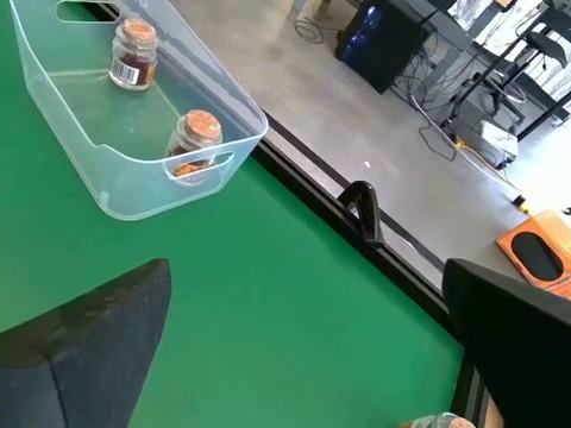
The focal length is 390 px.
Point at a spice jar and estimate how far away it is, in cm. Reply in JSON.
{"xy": [135, 43], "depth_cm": 36.0}
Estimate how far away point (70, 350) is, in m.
0.063
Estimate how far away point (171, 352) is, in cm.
26.3
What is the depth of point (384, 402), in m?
0.310
